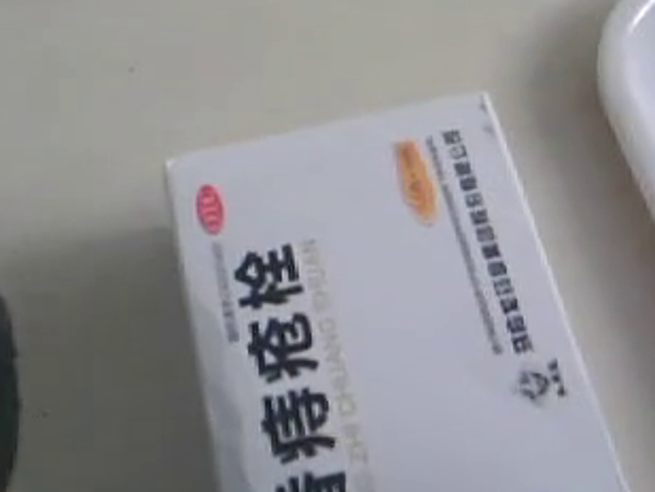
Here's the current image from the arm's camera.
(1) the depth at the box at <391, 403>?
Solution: About 14.8 centimeters.
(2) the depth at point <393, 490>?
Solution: About 14.5 centimeters.
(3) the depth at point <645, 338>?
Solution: About 19.9 centimeters.
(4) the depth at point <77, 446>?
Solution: About 19.6 centimeters.
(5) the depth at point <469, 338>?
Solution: About 15.1 centimeters.
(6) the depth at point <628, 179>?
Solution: About 21.3 centimeters.
